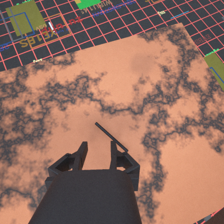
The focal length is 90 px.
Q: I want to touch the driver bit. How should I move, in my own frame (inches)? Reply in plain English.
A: Estimate: 0.9 inches to the right, 0.2 inches up and 0.7 inches forward.
